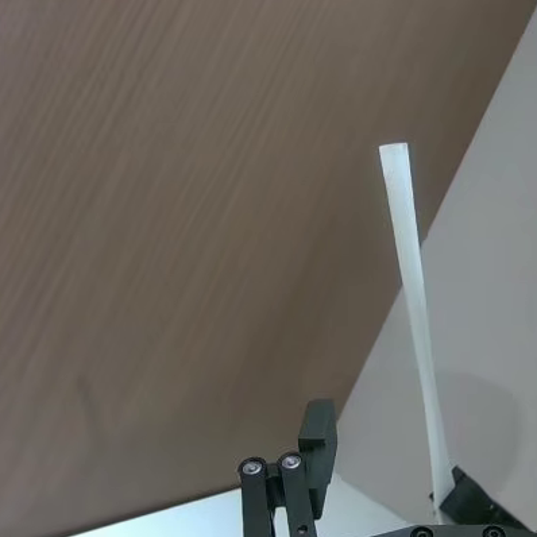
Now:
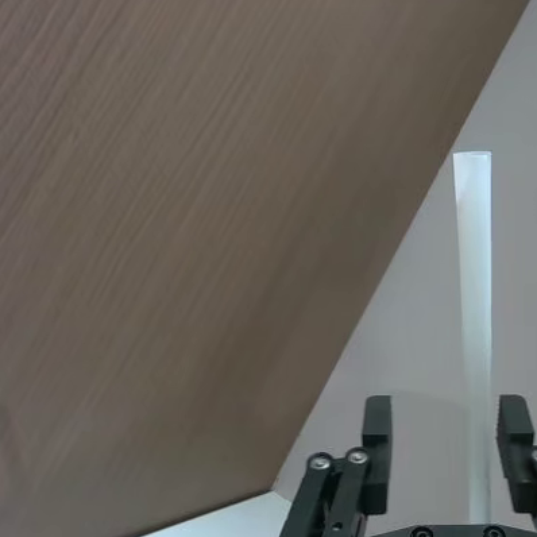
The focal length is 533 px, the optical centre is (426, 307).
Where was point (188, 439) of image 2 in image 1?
[235, 416]
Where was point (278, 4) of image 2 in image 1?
[293, 25]
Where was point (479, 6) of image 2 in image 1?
[488, 6]
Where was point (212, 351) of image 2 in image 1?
[252, 336]
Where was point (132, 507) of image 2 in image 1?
[189, 477]
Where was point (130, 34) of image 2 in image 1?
[168, 63]
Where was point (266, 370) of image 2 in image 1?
[303, 355]
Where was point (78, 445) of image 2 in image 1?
[141, 417]
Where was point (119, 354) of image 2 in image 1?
[171, 336]
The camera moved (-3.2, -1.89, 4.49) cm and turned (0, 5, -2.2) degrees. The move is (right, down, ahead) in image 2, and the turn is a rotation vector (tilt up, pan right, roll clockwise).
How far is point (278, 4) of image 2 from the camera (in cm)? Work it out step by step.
In image 1: (293, 25)
Lens distortion: small
Without the rotation = (293, 25) rotated by (0, -5, 2.2) degrees = (254, 12)
Disparity in x = 254 - 278 = -24 px
Pixels from centre = 254 - 426 = -172 px
Depth = (focal length * move right - pixels from centre * move ahead) / disparity = (533 * (-3.2) - (-172) * 4.49) / (-24) = (-1705.6 - (-772.28)) / (-24) = -933.32 / (-24) = 38.9 cm
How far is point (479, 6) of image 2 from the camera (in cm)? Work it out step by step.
In image 1: (488, 6)
Lens distortion: small
Without the rotation = (488, 6) rotated by (0, -5, 2.2) degrees = (453, 10)
Disparity in x = 453 - 479 = -26 px
Pixels from centre = 453 - 426 = 27 px
Depth = (focal length * move right - pixels from centre * move ahead) / disparity = (533 * (-3.2) - 27 * 4.49) / (-26) = (-1705.6 - 121.23) / (-26) = -1826.83 / (-26) = 70.3 cm
